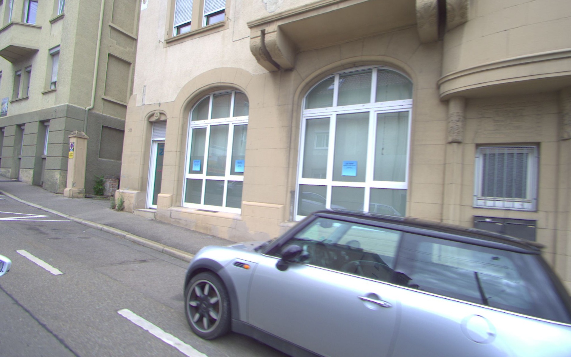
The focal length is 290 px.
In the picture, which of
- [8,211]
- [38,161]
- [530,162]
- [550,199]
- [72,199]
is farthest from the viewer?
[38,161]

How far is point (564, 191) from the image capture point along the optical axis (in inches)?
159

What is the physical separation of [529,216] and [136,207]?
9565mm

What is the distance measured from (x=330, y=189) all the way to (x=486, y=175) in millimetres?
2754

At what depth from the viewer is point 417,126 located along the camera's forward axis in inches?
203

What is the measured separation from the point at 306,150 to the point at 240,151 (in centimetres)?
201

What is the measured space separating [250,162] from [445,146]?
161 inches

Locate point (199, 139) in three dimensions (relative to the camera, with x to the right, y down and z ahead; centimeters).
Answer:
(-261, -135, 878)

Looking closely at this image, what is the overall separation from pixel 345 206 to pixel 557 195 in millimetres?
3284

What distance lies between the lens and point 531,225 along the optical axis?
13.7 ft

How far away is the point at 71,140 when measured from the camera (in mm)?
11613

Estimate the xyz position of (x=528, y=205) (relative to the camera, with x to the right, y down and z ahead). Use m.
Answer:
(3.66, 0.28, 4.45)

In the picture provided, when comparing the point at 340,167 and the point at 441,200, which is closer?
the point at 441,200

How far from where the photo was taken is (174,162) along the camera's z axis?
8.44 m

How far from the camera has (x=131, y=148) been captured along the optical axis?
31.2ft

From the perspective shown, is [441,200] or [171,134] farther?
[171,134]

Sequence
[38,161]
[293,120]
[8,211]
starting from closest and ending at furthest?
[293,120] → [8,211] → [38,161]

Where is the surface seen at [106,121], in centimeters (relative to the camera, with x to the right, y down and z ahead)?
(-821, -285, 1334)

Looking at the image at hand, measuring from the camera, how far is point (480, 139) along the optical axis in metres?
4.65

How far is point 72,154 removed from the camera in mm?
11508

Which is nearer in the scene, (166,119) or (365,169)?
(365,169)

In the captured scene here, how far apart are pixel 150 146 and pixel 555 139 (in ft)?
32.0

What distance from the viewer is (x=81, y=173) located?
11.7 metres
